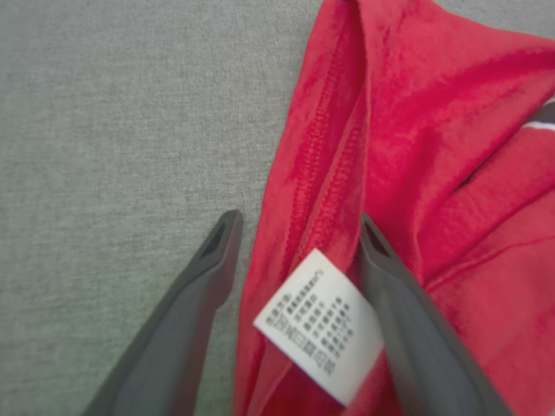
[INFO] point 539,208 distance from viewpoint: 97 mm.
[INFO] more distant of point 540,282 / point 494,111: Point 494,111.
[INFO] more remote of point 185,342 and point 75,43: Point 75,43.
